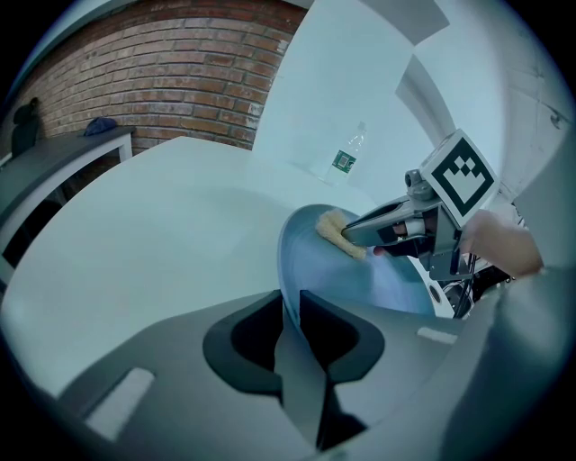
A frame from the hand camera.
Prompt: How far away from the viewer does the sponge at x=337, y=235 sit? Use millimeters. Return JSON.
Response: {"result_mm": 186}

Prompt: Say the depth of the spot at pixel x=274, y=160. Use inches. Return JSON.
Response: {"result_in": 16.9}

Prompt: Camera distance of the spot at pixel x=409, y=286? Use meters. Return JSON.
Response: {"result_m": 0.171}

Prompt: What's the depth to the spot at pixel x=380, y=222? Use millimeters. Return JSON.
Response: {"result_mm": 143}

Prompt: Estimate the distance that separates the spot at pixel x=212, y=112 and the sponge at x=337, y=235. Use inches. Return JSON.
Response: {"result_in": 26.8}

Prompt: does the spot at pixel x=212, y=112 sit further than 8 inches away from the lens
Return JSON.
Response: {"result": true}

